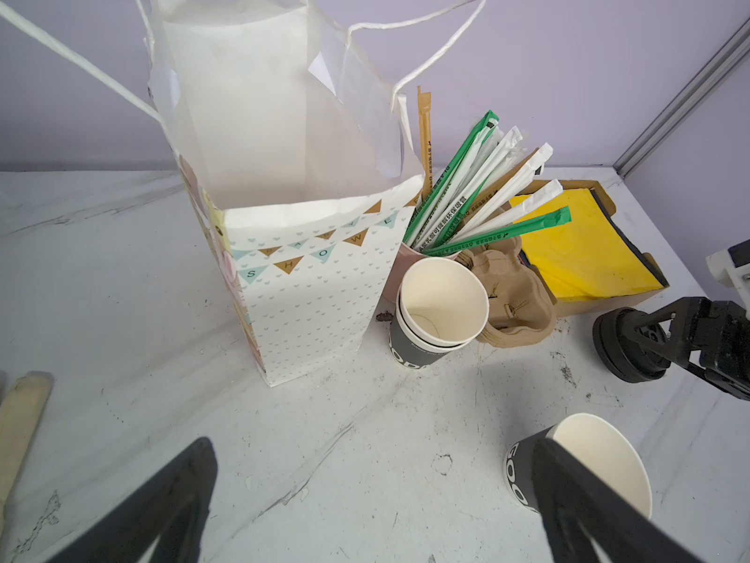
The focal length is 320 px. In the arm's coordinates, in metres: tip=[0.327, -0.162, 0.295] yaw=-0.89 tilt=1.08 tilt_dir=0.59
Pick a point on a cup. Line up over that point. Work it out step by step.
Cup: pixel (584, 435)
Spot straight below the gripper: (330, 497)
Gap right in the image ≈ 0.236 m
Gap up in the image ≈ 0.043 m
Image right, in the arm's axes = (cos(yaw), sin(yaw)) = (cos(-0.89), sin(-0.89)) = (0.629, -0.777)
Image up, in the arm's axes = (-sin(yaw), cos(yaw)) = (0.777, 0.629)
Move = gap right × image right + gap up × image up = 0.236 × (0.629, -0.777) + 0.043 × (0.777, 0.629) = (0.182, -0.156) m
New position = tip + move = (0.327, -0.162) + (0.182, -0.156) = (0.509, -0.318) m
Length of the move = √(0.182² + (-0.156)²) = 0.240 m
Lined up before moving (within 0.02 m)? 0.240 ≥ 0.02, so no
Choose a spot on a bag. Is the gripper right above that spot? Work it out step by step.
Bag: pixel (281, 118)
Spot straight below the gripper: (330, 497)
Gap right in the image ≈ -0.084 m
Gap up in the image ≈ 0.309 m
Image right, in the arm's axes = (cos(yaw), sin(yaw)) = (cos(-0.89), sin(-0.89)) = (0.629, -0.777)
Image up, in the arm's axes = (-sin(yaw), cos(yaw)) = (0.777, 0.629)
Move = gap right × image right + gap up × image up = -0.084 × (0.629, -0.777) + 0.309 × (0.777, 0.629) = (0.187, 0.260) m
New position = tip + move = (0.327, -0.162) + (0.187, 0.260) = (0.514, 0.098) m
Length of the move = √(0.187² + 0.260²) = 0.320 m
Lined up (within 0.02 m)? 0.320 ≥ 0.02, so no
